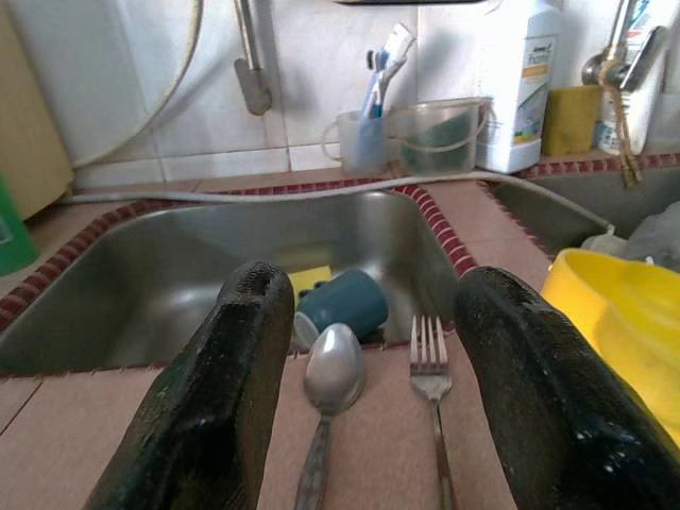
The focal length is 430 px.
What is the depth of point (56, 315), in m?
0.421
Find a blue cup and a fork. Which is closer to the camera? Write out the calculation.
Blue cup: at (343, 306), depth ~ 49.6 cm
Fork: at (430, 358), depth ~ 27.0 cm
Depths: 27.0 < 49.6
Closer: fork
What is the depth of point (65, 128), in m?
0.599
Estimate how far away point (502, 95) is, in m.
0.530
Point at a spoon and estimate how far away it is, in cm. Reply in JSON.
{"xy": [332, 373], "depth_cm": 25.0}
